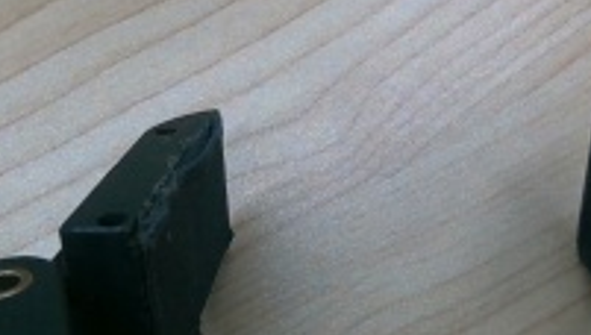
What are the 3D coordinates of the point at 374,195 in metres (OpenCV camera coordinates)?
(0.014, 0.005, 0.109)

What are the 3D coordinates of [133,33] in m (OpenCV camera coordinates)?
(-0.031, -0.026, 0.129)

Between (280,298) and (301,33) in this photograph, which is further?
(301,33)

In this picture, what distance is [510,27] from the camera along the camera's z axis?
0.12 m

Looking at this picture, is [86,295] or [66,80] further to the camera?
[66,80]

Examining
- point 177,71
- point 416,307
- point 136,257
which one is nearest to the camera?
point 136,257

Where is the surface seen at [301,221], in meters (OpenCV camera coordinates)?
(0.001, 0.009, 0.108)

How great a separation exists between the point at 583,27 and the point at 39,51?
0.11 metres

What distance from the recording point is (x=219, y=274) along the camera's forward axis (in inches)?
4.13

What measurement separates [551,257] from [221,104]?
6.4 centimetres

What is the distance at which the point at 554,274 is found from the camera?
0.10 metres

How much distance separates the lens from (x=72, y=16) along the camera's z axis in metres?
0.13

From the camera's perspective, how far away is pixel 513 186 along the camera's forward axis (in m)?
0.11

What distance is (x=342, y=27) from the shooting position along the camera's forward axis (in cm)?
12.6

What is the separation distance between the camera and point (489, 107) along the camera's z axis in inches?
4.54

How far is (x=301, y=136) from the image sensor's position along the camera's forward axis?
0.12 metres

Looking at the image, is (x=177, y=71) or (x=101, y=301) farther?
(x=177, y=71)

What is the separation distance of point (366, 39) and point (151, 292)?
7.3 cm

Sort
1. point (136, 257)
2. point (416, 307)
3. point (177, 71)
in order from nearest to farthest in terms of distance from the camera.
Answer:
point (136, 257)
point (416, 307)
point (177, 71)

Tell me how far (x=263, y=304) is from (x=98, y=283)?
0.04 meters

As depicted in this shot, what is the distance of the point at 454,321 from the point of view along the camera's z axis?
0.10 m

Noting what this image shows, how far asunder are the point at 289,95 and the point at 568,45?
5.5cm

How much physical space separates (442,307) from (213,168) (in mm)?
42
